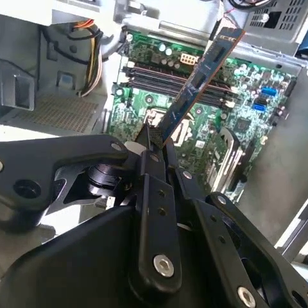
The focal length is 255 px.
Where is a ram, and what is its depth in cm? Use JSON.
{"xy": [197, 79], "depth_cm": 14.6}
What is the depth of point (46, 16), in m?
0.184
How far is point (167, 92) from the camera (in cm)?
35.2
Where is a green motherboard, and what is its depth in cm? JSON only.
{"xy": [232, 103], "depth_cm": 34.8}
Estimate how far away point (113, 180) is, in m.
0.109
